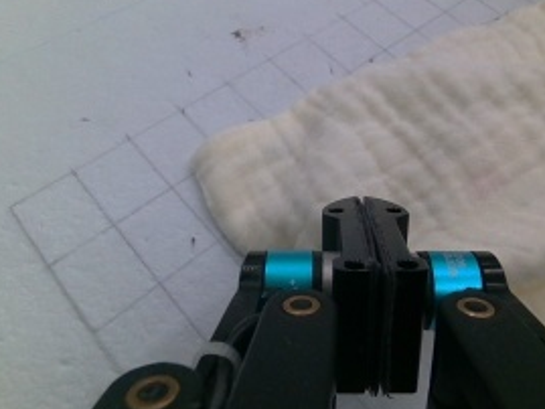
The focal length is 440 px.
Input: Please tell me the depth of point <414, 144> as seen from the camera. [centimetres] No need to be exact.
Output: I'd estimate 13cm.
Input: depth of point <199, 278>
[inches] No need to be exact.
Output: I'd estimate 5in.
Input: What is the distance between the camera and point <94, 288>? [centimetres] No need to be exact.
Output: Somewhere near 12cm.
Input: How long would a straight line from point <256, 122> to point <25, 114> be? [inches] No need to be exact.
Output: Looks like 3in.
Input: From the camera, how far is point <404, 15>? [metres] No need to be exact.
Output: 0.18m, roughly.
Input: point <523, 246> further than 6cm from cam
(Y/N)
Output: Y
